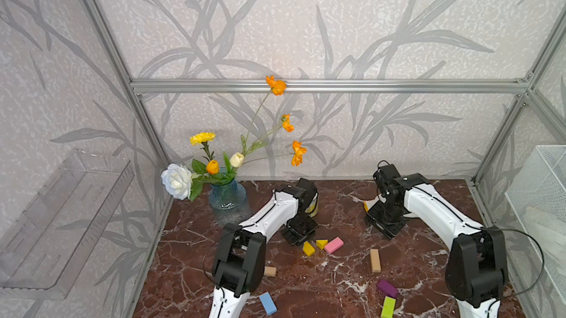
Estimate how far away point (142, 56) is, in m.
0.905
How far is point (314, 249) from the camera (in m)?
1.024
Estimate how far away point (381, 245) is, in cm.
104.8
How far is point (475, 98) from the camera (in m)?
1.025
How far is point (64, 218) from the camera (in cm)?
74.6
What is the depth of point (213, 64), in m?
0.931
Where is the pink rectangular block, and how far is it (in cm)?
(333, 245), 103.4 cm
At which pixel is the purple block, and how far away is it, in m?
(389, 288), 0.948 m
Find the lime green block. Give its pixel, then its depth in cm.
(387, 312), 89.4 cm
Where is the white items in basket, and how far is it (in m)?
(551, 234), 0.788 m
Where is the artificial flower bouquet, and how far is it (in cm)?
(179, 181), 76.0 cm
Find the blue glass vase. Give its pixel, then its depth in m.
(231, 196), 1.012 m
